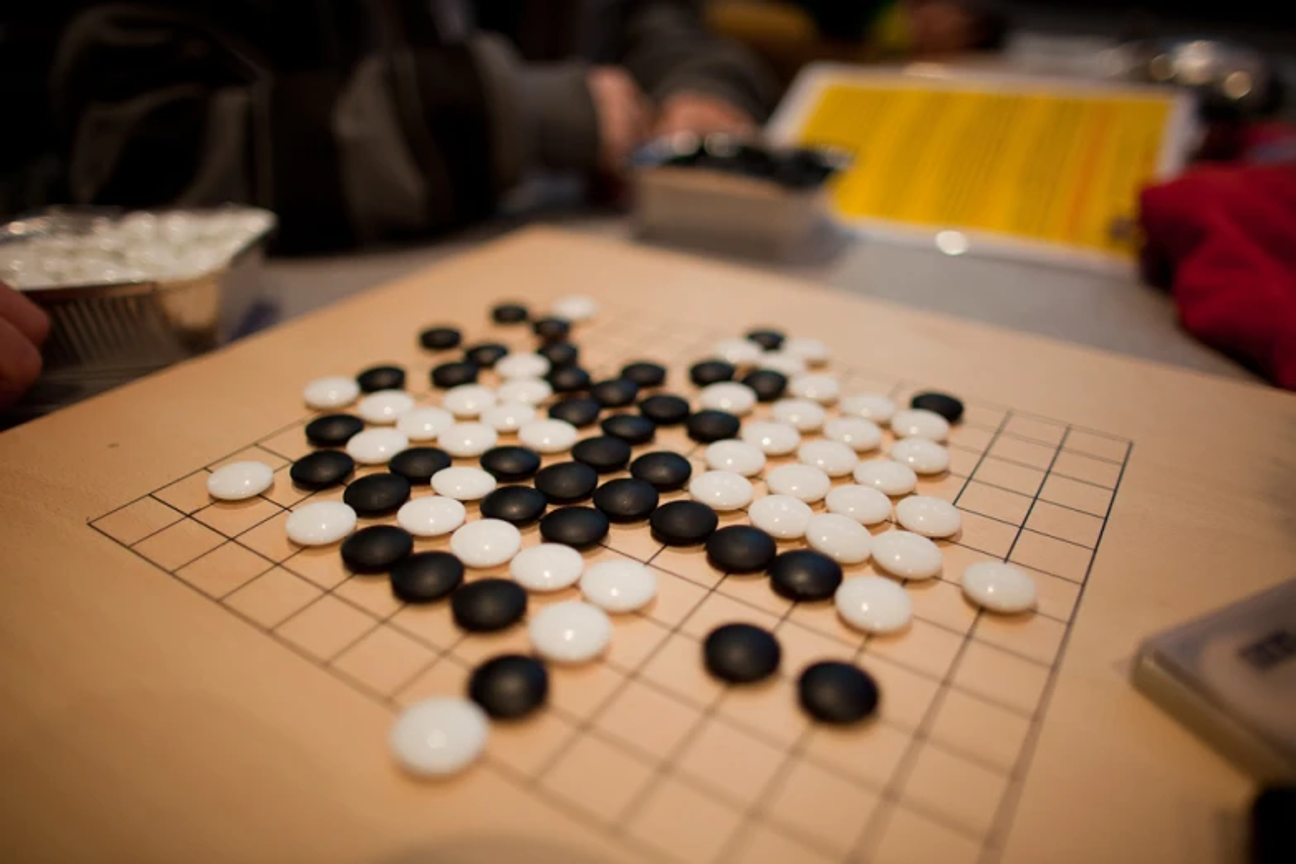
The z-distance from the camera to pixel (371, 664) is 24.6cm.
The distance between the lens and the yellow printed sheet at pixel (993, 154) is 57.2cm.
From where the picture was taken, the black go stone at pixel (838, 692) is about 23.6cm away.
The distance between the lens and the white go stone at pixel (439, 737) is 22.6cm.
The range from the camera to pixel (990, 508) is 30.6cm.
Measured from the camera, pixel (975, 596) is 26.6cm away.
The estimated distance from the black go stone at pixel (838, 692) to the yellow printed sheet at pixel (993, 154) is 43.8cm.
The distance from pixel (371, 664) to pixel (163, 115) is 37.0cm.
